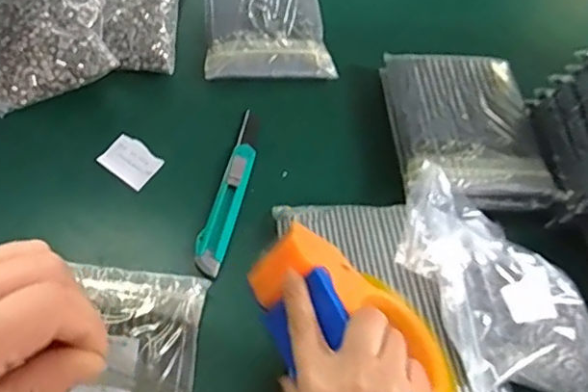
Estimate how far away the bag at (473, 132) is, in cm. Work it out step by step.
Edges: (384, 56), (567, 197)
True span parallel to the image plane: about 24.5 cm
Span in pixels = sqrt((567 - 384)^2 + (197 - 56)^2) = 231 px
Focal length: about 580 px
Distance = focal length * true span / span in pixels = 580 * 24.5 / 231 = 61.5 cm
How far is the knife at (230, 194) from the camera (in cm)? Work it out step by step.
Edges: (253, 119), (202, 273)
True span parallel to the image plane: about 16.5 cm
Span in pixels = sqrt((253 - 202)^2 + (273 - 119)^2) = 162 px
Distance = focal length * true span / span in pixels = 580 * 16.5 / 162 = 59.1 cm
